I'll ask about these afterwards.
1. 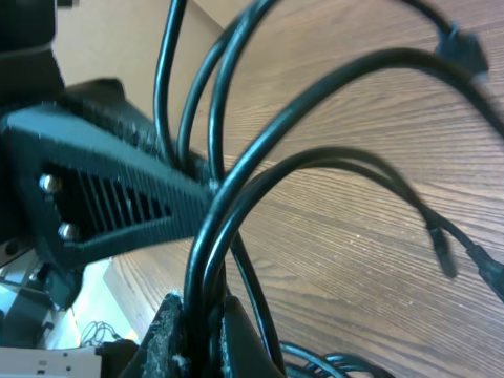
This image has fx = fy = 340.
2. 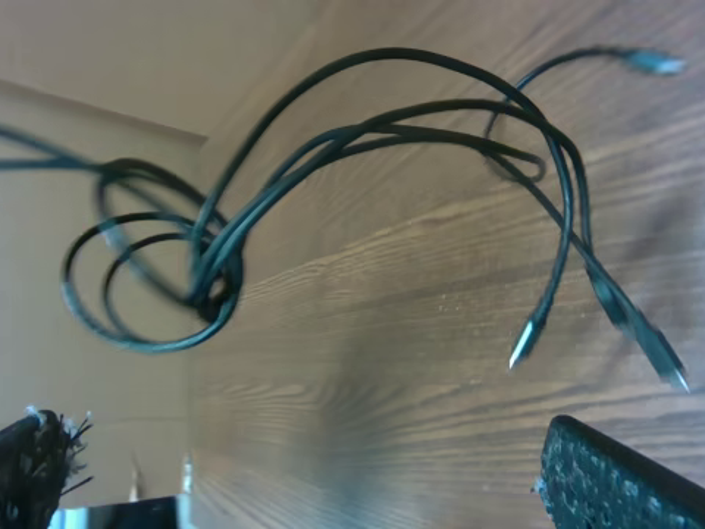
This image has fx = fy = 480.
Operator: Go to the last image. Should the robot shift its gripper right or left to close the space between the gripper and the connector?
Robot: right
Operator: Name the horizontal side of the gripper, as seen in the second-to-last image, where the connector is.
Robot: right
